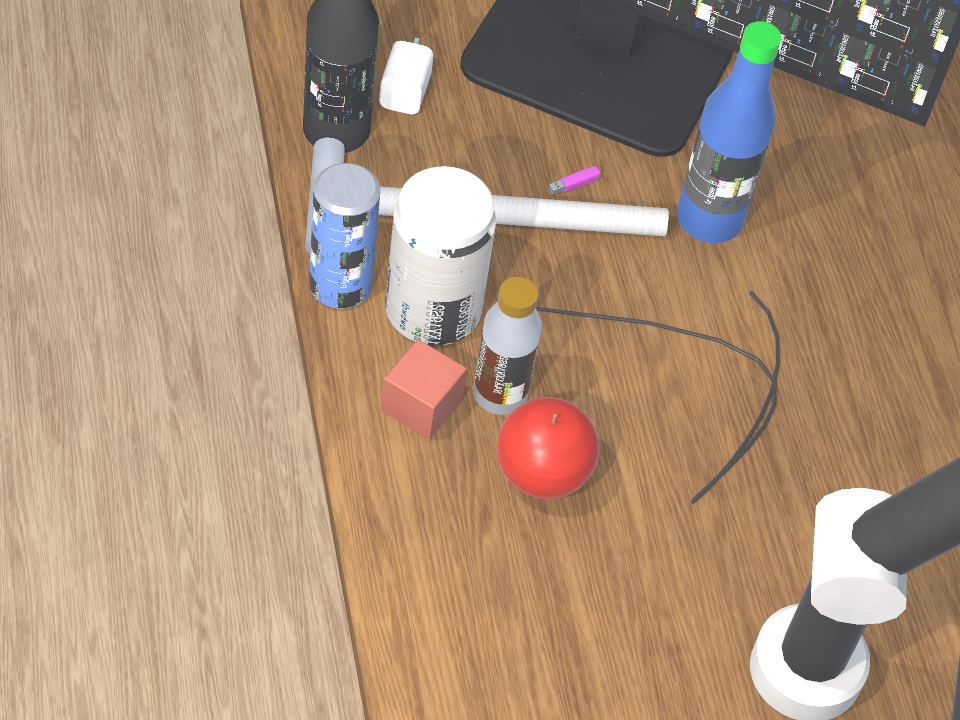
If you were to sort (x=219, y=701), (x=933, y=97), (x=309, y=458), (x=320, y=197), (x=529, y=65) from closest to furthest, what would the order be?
(x=320, y=197)
(x=933, y=97)
(x=529, y=65)
(x=219, y=701)
(x=309, y=458)

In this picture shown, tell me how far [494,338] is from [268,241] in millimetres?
1037

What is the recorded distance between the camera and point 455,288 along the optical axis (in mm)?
1739

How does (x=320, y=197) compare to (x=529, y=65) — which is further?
(x=529, y=65)

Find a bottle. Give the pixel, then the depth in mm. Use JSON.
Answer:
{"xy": [508, 348], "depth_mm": 1698}

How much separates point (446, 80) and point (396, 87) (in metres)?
0.07

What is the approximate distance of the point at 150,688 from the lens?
233.5 cm

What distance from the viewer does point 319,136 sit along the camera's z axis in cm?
190.2

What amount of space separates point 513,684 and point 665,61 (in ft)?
2.13

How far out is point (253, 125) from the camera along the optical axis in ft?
9.16

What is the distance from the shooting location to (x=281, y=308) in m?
2.63

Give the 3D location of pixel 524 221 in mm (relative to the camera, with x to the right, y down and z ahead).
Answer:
(38, -119, 1872)

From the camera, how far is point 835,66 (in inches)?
74.05

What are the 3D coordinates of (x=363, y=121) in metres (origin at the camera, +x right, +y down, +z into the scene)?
(-0.101, -0.208, 1.896)

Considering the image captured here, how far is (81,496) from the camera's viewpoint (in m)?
2.46

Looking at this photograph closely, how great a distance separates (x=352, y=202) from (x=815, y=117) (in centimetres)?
50.2

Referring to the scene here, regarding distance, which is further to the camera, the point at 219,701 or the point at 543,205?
the point at 219,701

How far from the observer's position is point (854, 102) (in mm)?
2006
